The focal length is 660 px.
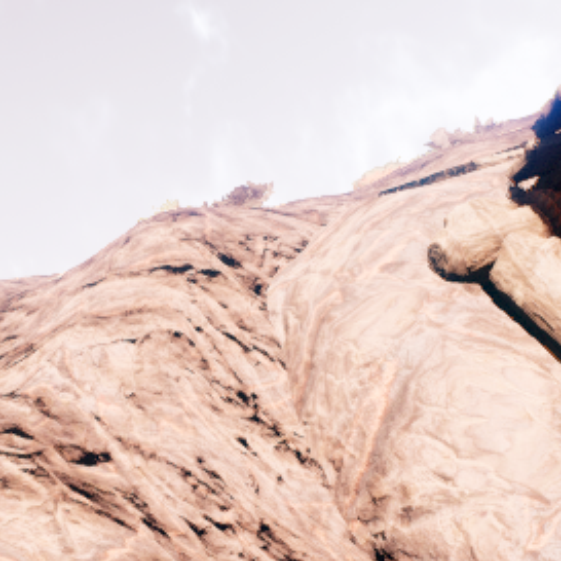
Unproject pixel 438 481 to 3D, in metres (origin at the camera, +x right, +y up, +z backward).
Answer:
(0.79, -1.05, -3.46)

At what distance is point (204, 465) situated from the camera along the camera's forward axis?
3861mm

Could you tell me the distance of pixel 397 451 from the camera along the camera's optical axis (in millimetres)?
3654

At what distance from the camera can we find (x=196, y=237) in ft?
21.5

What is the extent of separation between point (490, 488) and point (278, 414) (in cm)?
161

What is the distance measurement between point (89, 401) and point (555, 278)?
300 cm

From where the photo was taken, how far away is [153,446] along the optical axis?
13.0 ft

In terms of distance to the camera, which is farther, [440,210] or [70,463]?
[440,210]

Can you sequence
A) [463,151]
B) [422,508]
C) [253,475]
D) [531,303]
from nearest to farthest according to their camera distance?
1. [422,508]
2. [253,475]
3. [531,303]
4. [463,151]

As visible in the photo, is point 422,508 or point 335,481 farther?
point 335,481

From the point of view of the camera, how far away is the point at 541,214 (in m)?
4.78

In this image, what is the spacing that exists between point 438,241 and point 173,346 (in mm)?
1982

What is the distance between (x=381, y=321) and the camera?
169 inches

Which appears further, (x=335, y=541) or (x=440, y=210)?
(x=440, y=210)

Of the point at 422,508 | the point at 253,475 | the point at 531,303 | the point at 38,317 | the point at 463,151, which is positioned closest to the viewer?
the point at 422,508

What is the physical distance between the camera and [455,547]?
325 centimetres

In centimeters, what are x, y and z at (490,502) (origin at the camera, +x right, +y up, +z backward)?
(97, -107, -324)

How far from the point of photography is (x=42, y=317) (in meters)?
6.22

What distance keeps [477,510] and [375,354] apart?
1.20 meters

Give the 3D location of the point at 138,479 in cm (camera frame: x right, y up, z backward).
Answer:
(-83, -118, -368)

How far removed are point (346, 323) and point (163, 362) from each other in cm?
136

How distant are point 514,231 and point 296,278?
5.30 feet

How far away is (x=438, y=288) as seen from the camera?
4.53 m
